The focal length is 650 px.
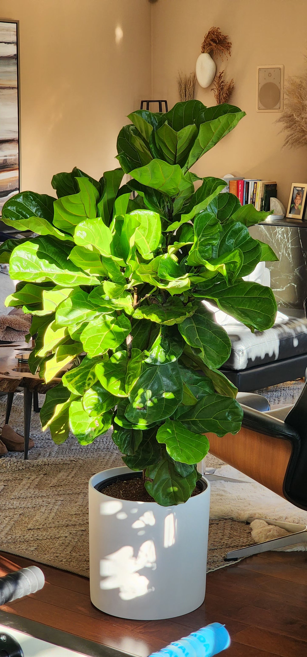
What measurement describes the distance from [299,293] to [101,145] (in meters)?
2.27

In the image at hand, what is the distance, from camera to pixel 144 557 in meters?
1.76

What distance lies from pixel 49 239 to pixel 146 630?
1087mm

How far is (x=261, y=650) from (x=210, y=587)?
35 cm

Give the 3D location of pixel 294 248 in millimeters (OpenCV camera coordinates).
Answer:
(1099, -623, 5078)

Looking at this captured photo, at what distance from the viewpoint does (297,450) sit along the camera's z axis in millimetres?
1946

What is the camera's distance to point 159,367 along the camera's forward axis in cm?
159

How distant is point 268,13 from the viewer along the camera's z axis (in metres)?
5.44

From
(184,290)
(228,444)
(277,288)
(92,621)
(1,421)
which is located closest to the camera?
(184,290)

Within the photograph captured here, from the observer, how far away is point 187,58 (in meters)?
6.04

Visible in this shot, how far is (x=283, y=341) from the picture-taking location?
12.8 ft

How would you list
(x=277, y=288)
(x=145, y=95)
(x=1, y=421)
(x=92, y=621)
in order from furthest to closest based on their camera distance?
(x=145, y=95) → (x=277, y=288) → (x=1, y=421) → (x=92, y=621)

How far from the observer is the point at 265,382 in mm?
3807

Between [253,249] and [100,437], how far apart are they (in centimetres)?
216

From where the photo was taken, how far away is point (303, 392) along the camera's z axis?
76.0 inches

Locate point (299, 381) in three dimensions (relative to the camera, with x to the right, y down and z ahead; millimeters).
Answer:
(1063, 384, 4734)

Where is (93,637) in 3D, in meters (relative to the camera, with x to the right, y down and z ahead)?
(-0.16, 0.83, 1.74)

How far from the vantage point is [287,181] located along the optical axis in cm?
558

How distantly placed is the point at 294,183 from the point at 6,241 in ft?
13.8

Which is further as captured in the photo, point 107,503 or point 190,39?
point 190,39

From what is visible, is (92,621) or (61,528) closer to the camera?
(92,621)

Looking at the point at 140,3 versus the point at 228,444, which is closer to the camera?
the point at 228,444

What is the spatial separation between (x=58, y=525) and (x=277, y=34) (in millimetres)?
4581
